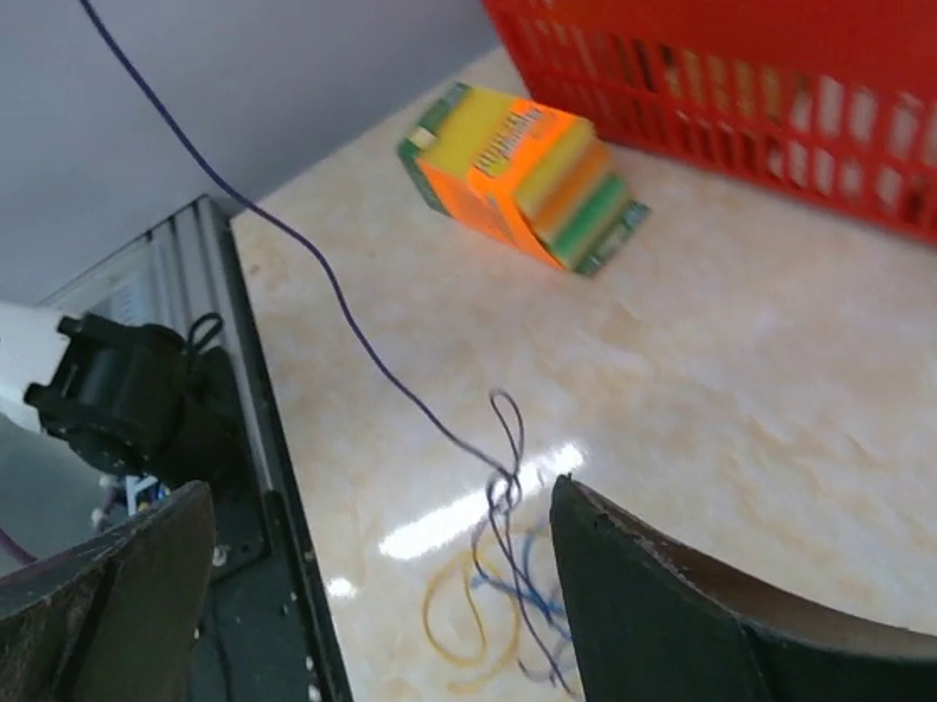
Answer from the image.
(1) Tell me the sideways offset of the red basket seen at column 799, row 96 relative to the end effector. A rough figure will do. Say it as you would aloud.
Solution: right by twenty-one centimetres
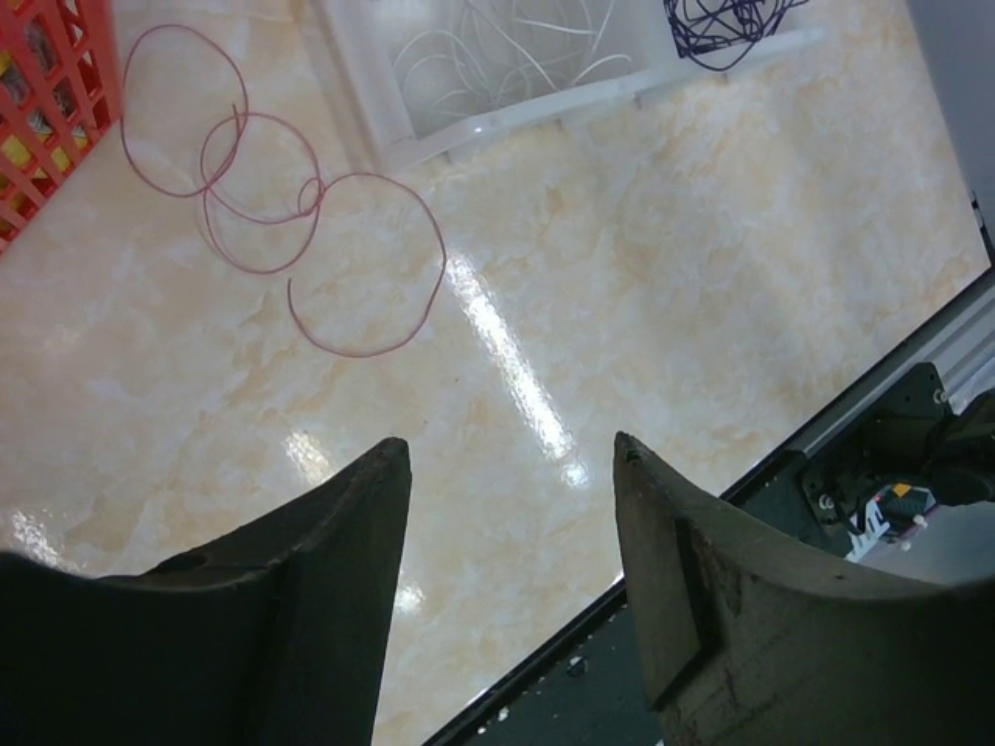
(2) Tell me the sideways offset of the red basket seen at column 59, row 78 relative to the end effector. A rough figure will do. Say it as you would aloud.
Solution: left by eighteen centimetres
